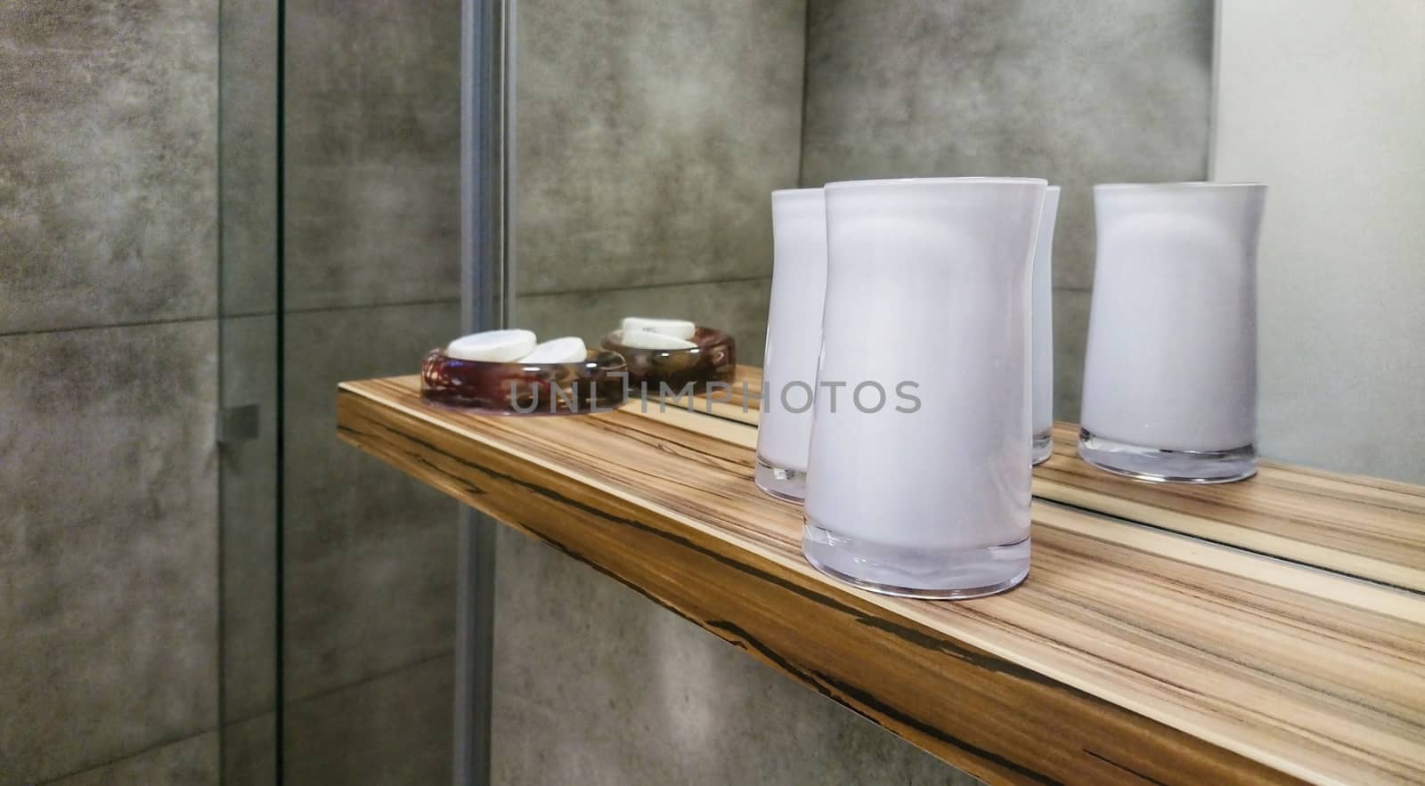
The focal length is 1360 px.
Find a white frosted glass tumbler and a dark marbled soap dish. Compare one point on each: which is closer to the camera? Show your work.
White frosted glass tumbler: pixel (925, 386), depth ≈ 42.4 cm
Dark marbled soap dish: pixel (525, 384), depth ≈ 66.4 cm
Compare the depths: 42.4 < 66.4
Closer: white frosted glass tumbler
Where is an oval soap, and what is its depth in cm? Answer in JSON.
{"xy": [492, 346], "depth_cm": 67.2}
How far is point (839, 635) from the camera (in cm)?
43.2
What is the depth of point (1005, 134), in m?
0.651
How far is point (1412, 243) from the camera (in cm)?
53.1
